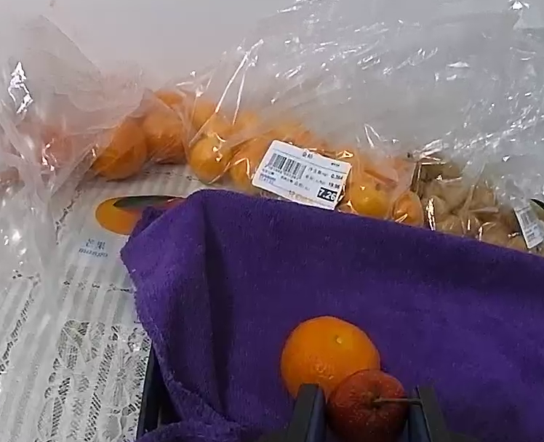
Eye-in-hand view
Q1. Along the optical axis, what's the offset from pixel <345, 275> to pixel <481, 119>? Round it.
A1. 8 cm

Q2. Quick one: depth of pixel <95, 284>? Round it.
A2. 21 cm

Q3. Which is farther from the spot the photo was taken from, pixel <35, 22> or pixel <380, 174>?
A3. Pixel <380, 174>

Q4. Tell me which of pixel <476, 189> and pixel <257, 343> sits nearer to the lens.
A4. Pixel <257, 343>

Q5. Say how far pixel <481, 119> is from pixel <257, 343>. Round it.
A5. 25 cm

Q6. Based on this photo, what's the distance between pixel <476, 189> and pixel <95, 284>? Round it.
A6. 26 cm

